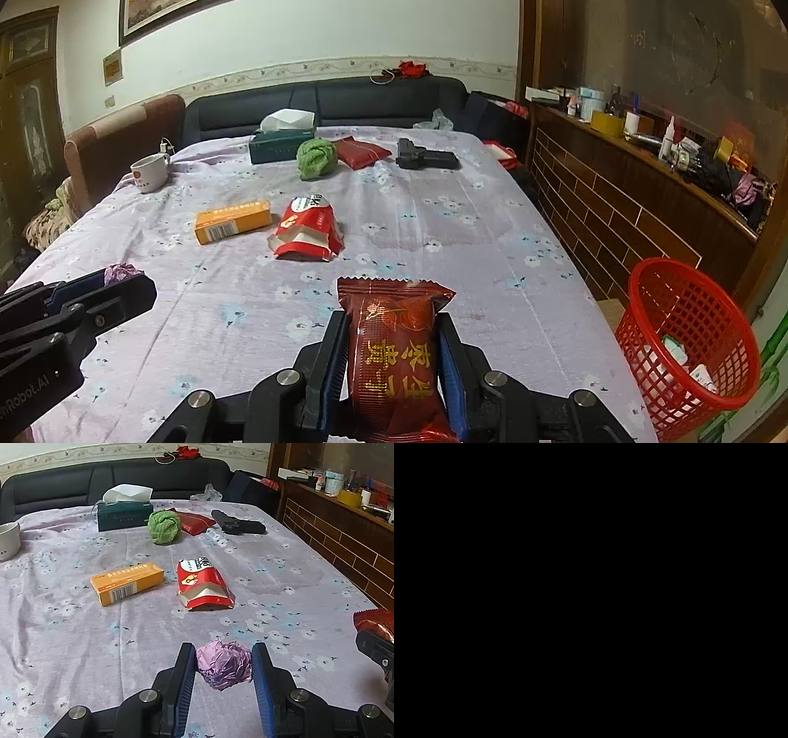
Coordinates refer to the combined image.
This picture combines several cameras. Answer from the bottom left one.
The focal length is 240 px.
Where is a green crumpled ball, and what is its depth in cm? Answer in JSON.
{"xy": [163, 526], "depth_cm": 46.4}
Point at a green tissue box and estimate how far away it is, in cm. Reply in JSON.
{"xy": [125, 511], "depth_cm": 52.0}
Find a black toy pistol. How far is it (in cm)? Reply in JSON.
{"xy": [237, 526], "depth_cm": 57.6}
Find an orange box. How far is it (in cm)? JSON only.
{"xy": [127, 582], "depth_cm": 30.9}
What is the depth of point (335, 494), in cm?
99.3
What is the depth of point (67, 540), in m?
0.46
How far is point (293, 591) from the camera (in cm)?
38.8
